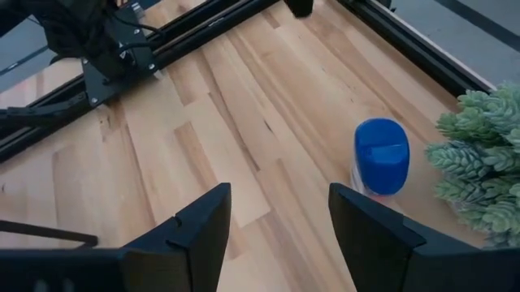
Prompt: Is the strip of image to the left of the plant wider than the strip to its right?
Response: yes

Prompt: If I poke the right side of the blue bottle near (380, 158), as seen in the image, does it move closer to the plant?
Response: no

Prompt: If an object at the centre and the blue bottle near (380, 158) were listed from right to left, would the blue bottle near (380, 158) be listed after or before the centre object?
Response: before

